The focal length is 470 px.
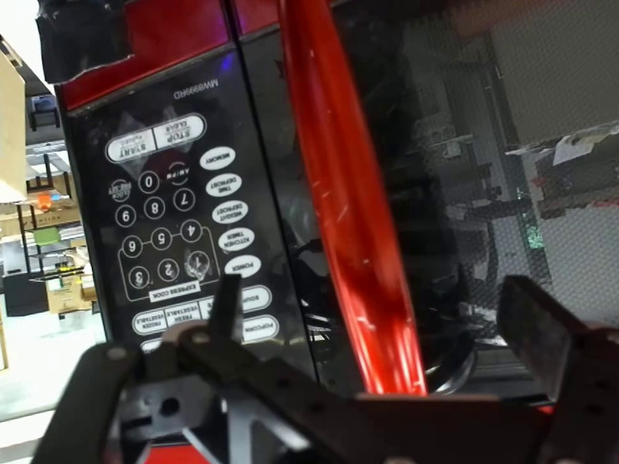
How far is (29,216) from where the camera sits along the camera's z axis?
2.818 m

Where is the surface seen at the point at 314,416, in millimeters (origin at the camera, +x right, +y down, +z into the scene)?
(1, 32, 82)

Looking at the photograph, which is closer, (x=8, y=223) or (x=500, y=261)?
(x=500, y=261)

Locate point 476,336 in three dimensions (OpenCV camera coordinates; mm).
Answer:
(70, 44, 204)

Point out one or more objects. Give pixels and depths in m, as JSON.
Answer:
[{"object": "button panel", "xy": [166, 194], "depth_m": 0.218}]

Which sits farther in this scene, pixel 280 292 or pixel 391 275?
pixel 280 292

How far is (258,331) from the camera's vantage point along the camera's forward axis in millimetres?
213

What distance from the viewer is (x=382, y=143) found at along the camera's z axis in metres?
0.207

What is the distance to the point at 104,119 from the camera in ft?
0.730

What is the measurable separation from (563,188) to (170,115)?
17.3 cm

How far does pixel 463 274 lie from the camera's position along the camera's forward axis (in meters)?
0.205

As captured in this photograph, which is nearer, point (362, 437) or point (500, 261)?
point (362, 437)

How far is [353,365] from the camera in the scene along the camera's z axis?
0.677ft

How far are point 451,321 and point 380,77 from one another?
0.358 feet

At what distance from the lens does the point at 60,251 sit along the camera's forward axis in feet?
9.415

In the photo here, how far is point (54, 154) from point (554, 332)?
2427 millimetres

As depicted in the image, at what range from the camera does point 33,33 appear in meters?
0.266

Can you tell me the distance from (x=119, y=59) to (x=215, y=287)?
115 millimetres
